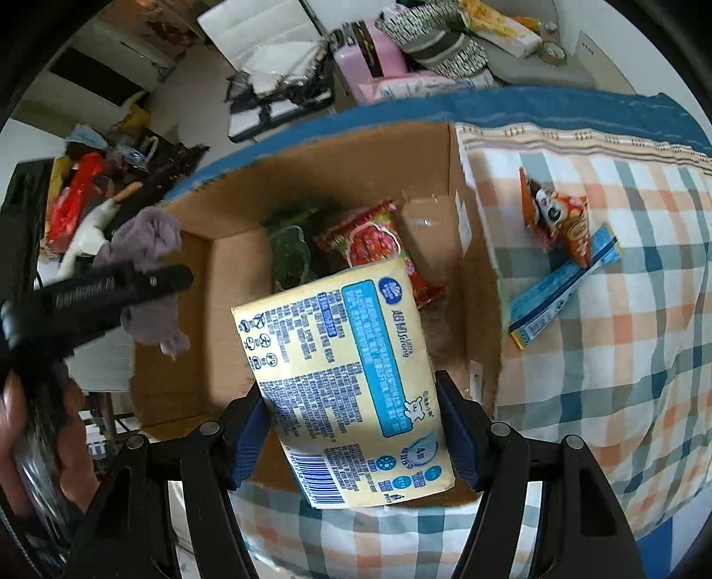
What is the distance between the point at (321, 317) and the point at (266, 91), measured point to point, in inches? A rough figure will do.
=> 41 inches
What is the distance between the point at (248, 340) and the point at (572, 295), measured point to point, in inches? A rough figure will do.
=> 11 inches
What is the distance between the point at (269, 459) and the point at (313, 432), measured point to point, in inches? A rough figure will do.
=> 6 inches
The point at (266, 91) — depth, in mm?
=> 731 millimetres
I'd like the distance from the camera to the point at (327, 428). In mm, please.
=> 96 millimetres
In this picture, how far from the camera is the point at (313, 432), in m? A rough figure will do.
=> 0.10 metres
